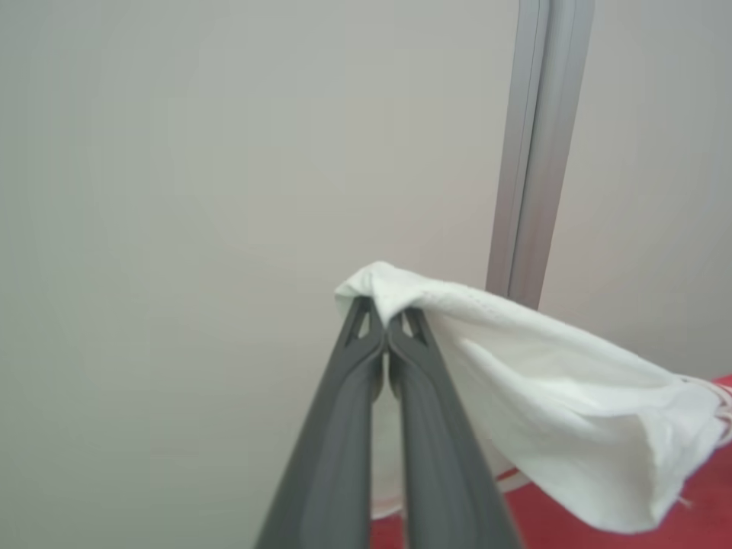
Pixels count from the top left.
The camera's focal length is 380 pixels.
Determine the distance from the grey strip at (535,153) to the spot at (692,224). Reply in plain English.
Close to 20.9 cm.
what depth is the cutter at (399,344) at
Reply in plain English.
This photo doesn't show any cutter.
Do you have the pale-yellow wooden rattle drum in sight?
No.
